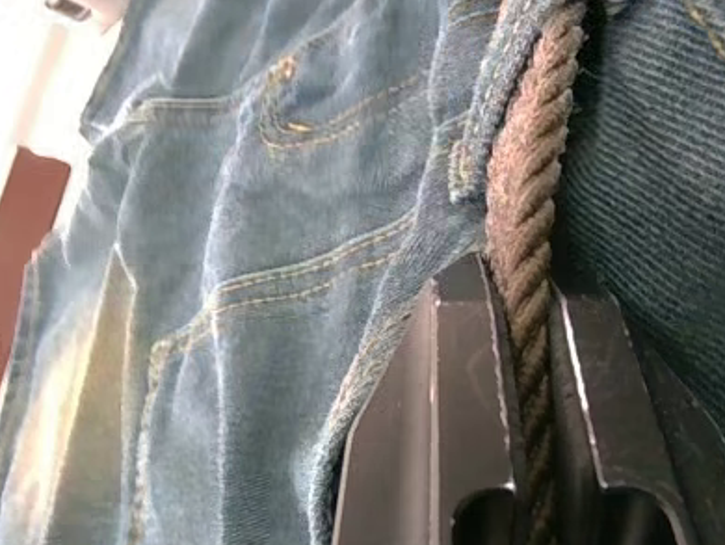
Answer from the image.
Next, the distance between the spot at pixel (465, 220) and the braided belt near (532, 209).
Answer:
2.4 cm.
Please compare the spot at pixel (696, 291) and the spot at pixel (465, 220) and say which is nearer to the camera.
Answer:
The spot at pixel (696, 291).
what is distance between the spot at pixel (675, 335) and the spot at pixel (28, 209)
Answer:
49.0 cm.
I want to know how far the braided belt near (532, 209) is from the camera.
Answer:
8.5 cm.
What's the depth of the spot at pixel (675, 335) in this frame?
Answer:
8.0 cm.
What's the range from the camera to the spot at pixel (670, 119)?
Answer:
8.0 cm.
